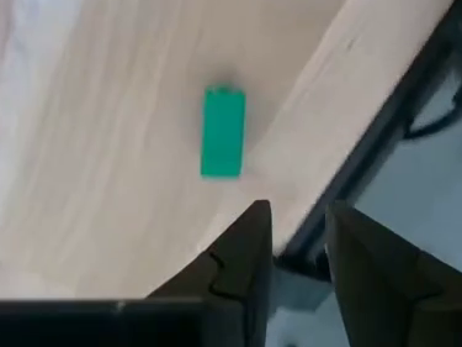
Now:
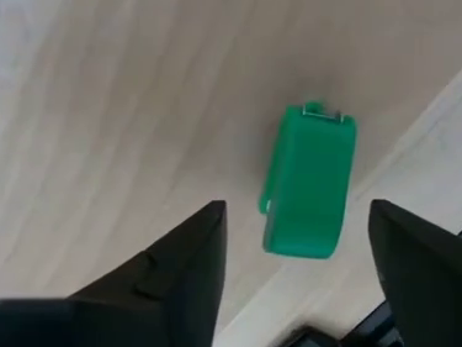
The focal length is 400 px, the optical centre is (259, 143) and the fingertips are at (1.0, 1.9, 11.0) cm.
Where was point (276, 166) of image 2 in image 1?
[205, 124]
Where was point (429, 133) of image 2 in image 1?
[303, 95]
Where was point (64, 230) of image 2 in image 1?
[80, 178]
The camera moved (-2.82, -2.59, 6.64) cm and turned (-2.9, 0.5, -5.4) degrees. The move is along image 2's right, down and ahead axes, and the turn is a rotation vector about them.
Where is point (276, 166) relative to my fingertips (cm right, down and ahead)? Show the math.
Same point in image 1: (205, 124)
Lens distortion: small
Corrected for the turn = (205, 124) rotated by (2.9, -0.5, 5.4) degrees = (204, 98)
Shift in x = 204 - 276 = -72 px
Pixels from centre = 204 - 259 = -55 px
Depth = (focal length * move right - pixels from centre * move ahead) / shift = (400 * (-2.82) - (-55) * 6.64) / (-72) = (-1128 - (-365.2)) / (-72) = -762.8 / (-72) = 10.6 cm
Right of the camera = (x - centre x) * depth / focal length = (276 - 259) * 10.6 / 400 = 0.5 cm
Down from the camera = (y - centre y) * depth / focal length = (166 - 143) * 10.6 / 400 = 0.6 cm
From the fingertips = (right, down, depth) - fingertips = (0.5, 0.6, 10.6) - (1.0, 1.9, 11.0) = (-0.5, -1.3, -0.4) cm
Between the fingers? maybe
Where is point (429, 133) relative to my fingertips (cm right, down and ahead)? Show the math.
Same point in image 1: (303, 95)
Lens distortion: small
Corrected for the turn = (303, 95) rotated by (2.9, -0.5, 5.4) degrees = (305, 79)
Shift in x = 305 - 429 = -124 px
Pixels from centre = 305 - 259 = 46 px
Depth = (focal length * move right - pixels from centre * move ahead) / shift = (400 * (-2.82) - 46 * 6.64) / (-124) = (-1128 - 305.44) / (-124) = -1433.44 / (-124) = 11.6 cm
Right of the camera = (x - centre x) * depth / focal length = (429 - 259) * 11.6 / 400 = 4.9 cm
Down from the camera = (y - centre y) * depth / focal length = (133 - 143) * 11.6 / 400 = -0.3 cm
From the fingertips = (right, down, depth) - fingertips = (4.9, -0.3, 11.6) - (1.0, 1.9, 11.0) = (3.9, -2.2, 0.6) cm
Between the fingers? no
